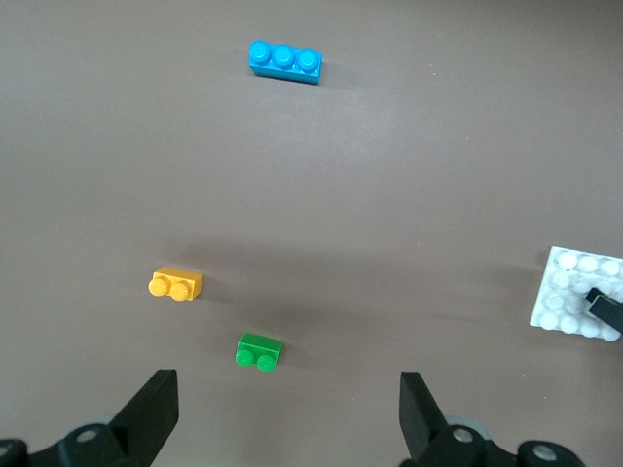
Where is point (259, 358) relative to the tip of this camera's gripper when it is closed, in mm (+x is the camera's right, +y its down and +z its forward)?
(-70, 114, 385)

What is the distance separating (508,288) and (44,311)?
73.7 centimetres

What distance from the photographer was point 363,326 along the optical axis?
0.59m

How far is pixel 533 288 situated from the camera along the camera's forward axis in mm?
579

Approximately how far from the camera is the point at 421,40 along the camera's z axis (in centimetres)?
52.4

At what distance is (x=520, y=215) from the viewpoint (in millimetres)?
561

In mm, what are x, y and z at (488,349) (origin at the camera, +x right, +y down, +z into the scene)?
(276, 178, 596)

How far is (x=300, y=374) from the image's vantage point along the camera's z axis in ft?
2.00

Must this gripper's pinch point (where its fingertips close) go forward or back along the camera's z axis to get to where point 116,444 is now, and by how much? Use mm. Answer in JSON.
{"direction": "back", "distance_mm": 64}

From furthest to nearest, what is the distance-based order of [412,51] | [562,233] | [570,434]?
[570,434]
[562,233]
[412,51]

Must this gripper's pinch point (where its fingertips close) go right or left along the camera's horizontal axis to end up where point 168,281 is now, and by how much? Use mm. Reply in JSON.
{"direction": "left", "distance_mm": 201}

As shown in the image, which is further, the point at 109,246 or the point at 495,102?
the point at 109,246

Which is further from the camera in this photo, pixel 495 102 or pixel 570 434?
pixel 570 434

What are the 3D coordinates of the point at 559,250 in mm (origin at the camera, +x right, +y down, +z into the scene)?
(366, 19, 560)

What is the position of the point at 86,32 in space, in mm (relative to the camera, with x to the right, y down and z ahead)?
(-325, -292, 532)

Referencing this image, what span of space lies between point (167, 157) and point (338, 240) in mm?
283

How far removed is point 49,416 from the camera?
63.2 cm

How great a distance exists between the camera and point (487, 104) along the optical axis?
0.54 meters

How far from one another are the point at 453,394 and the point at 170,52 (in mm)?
679

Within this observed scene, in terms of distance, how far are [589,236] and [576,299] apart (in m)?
0.10

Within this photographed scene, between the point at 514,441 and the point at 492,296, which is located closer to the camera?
the point at 492,296

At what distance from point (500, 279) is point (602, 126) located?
0.26m

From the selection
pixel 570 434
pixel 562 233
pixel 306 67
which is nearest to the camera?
pixel 306 67

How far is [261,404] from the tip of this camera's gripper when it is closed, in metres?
0.51

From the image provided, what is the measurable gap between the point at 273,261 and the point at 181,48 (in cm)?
33.4

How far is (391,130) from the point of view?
54.5cm

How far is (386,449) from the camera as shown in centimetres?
62.8
